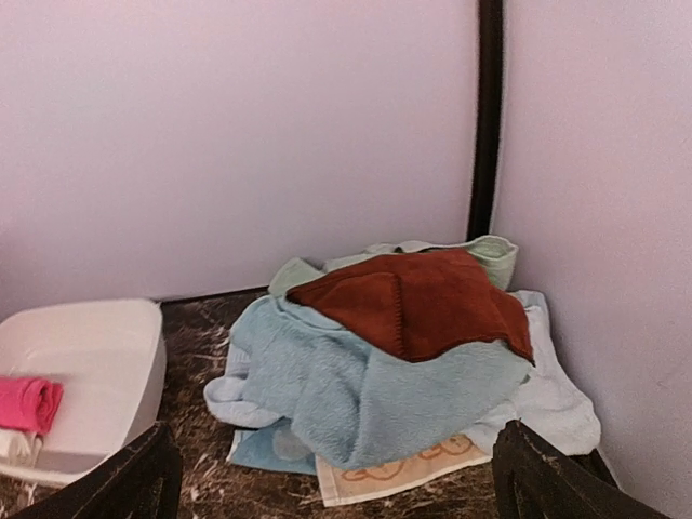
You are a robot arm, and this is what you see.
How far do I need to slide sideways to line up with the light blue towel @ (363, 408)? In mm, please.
22 mm right
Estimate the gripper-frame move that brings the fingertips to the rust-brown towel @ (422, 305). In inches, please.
3.0 in right, 3.6 in down, 8.6 in forward
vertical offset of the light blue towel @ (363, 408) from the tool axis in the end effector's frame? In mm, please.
145 mm down
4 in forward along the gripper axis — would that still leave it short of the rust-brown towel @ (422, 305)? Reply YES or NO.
YES
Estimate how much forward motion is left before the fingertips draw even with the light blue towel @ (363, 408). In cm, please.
roughly 14.4 cm
